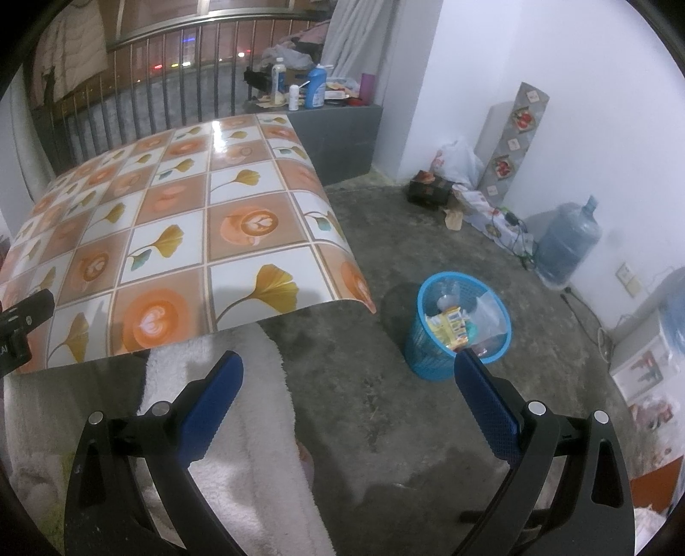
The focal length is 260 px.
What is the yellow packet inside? A blue basket-like bin
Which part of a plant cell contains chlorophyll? The chloroplasts
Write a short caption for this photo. A room with a patterned tablecloth, a bare grey floor and assorted items along a white wall.
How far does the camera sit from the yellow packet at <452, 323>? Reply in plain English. Approximately 57.4 cm.
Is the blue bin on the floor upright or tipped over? Upright
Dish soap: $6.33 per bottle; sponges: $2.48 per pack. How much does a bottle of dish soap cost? $6.33
